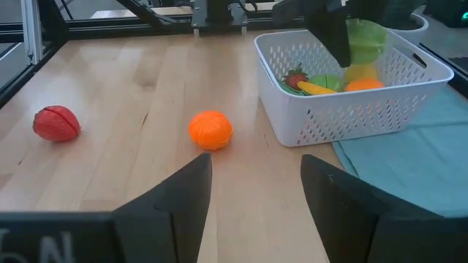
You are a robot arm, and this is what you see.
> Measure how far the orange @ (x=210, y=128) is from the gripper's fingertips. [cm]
17.3
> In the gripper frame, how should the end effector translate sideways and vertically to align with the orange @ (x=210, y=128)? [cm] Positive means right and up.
[-3.8, -4.0]
